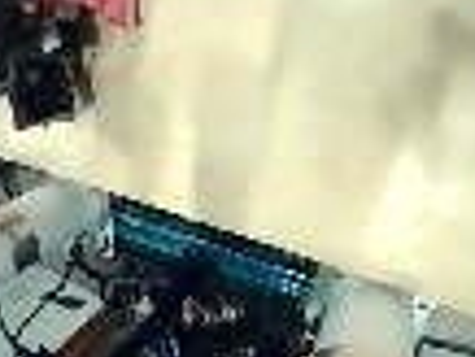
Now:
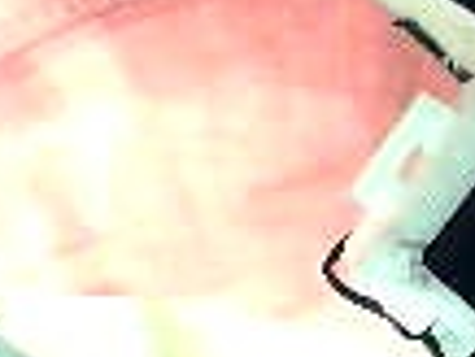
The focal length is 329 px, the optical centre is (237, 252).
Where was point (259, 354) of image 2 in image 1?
[329, 14]
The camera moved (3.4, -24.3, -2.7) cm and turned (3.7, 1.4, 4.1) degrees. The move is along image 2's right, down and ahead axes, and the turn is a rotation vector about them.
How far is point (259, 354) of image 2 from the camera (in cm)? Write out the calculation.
Match in image 1: (329, 14)
Lens distortion: too large to triangulate
Depth by eye ≈ 24.4 cm
